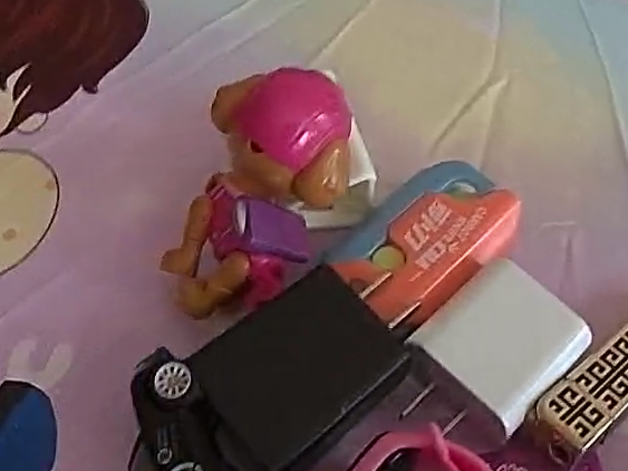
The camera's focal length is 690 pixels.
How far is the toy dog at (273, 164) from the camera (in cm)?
20.3
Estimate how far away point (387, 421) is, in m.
0.196
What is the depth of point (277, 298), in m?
0.187
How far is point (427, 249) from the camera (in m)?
0.215
